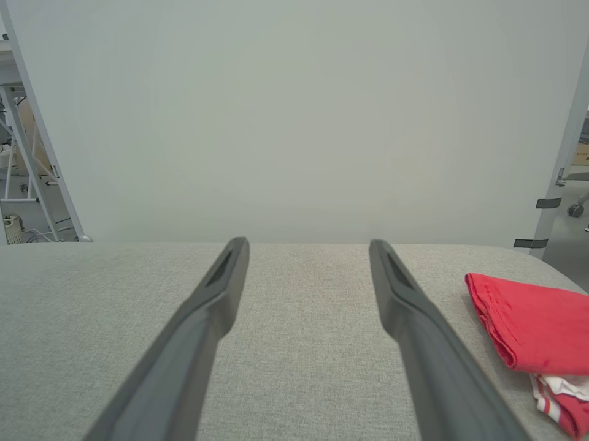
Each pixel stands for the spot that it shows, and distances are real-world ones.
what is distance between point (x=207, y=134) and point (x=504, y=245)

72.4 centimetres

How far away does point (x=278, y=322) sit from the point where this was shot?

33.5 centimetres

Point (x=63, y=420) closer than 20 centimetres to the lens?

no

